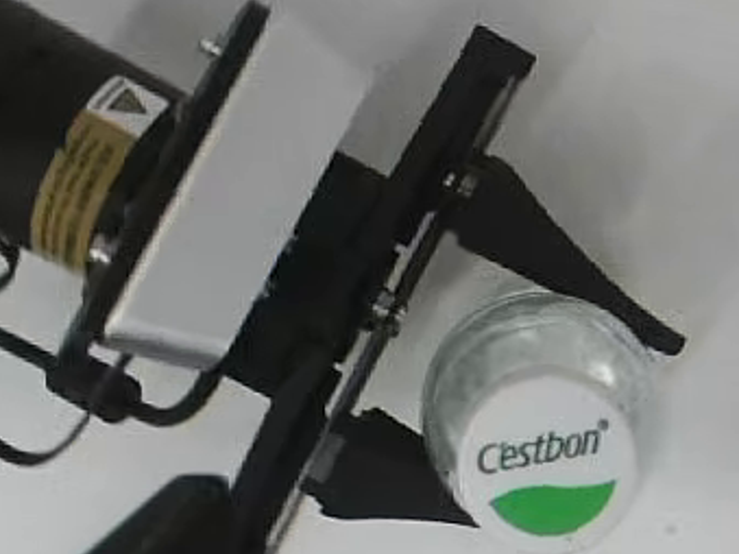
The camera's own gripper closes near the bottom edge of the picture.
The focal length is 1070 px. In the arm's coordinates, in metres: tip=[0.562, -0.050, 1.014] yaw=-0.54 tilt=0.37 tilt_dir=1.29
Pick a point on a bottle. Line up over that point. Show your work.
Bottle: at (539, 387)
Going straight down, the gripper lands at: (535, 436)
Gap right in the image ~ 0.001 m
Gap up in the image ~ 0.009 m
Image right, in the arm's axes = (cos(yaw), sin(yaw)) = (cos(-0.54), sin(-0.54)) = (0.858, -0.514)
Image up, in the arm's axes = (-sin(yaw), cos(yaw)) = (0.514, 0.858)
Move = gap right * image right + gap up * image up = 0.001 * (0.858, -0.514) + 0.009 * (0.514, 0.858) = (0.005, 0.007) m
Target = tip + move = (0.562, -0.050) + (0.005, 0.007) = (0.567, -0.043) m
Distance to move = sqrt(0.005**2 + 0.007**2) = 0.009 m
Lined up already (within 0.02 m)? 0.009 < 0.02, so yes
